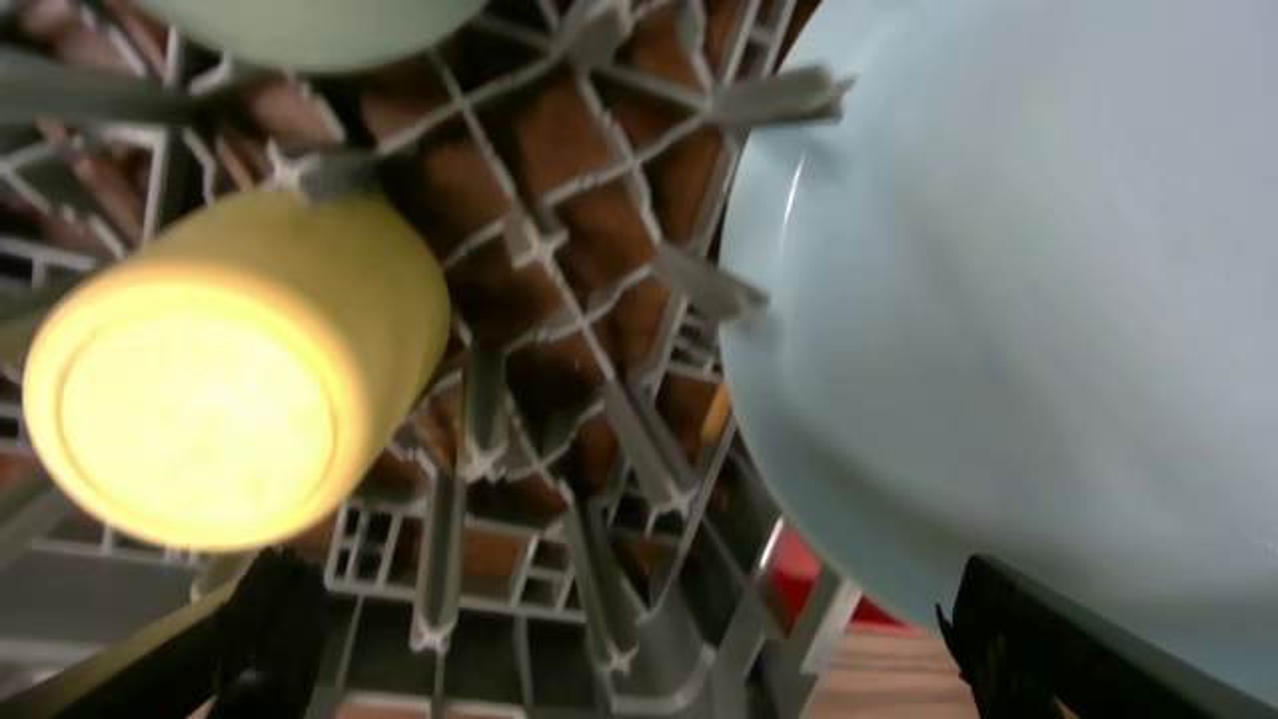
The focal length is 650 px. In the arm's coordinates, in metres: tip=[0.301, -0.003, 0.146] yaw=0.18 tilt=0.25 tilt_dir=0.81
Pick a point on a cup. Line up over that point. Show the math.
Cup: at (220, 380)
Going straight down, the gripper lands at: (557, 335)
Offset right in the picture ~ -0.066 m
Offset up in the picture ~ 0.023 m, ignoring height (the point only appears below the landing spot because of the viewpoint)
Picture right, in the arm's axes = (cos(yaw), sin(yaw)) = (cos(0.18), sin(0.18)) = (0.984, 0.179)
Picture up, in the arm's axes = (-sin(yaw), cos(yaw)) = (-0.179, 0.984)
Move = offset right * picture right + offset up * picture up = -0.066 * (0.984, 0.179) + 0.023 * (-0.179, 0.984) = (-0.069, 0.011) m
Target = tip + move = (0.301, -0.003) + (-0.069, 0.011) = (0.232, 0.008) m
Distance to move = sqrt((-0.069)**2 + 0.011**2) = 0.070 m
Lined up before the move (within 0.02 m)? 0.070 >= 0.02, so no
